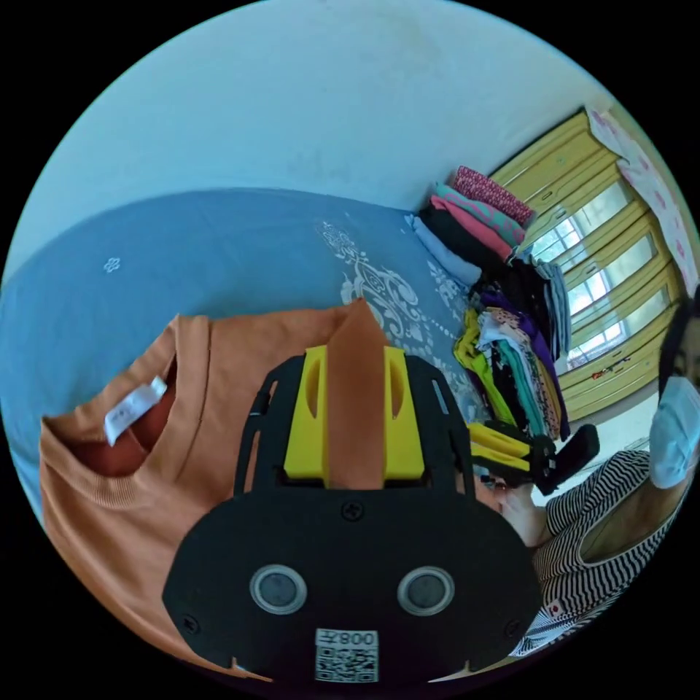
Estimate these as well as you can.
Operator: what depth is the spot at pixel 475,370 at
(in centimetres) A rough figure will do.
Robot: The spot at pixel 475,370 sits 57 cm from the camera.
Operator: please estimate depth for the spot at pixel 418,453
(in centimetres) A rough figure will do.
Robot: From the lens, the spot at pixel 418,453 is about 7 cm away.
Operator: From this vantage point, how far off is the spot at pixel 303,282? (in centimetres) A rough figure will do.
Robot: The picture puts the spot at pixel 303,282 at a depth of 35 cm.
